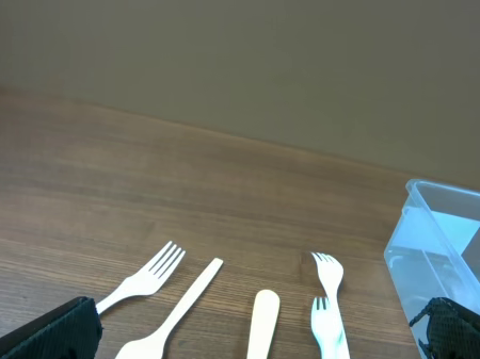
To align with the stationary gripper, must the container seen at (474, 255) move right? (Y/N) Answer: N
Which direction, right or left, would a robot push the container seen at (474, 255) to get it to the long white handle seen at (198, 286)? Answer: left
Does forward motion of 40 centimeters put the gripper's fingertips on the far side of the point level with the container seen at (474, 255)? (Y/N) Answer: Y
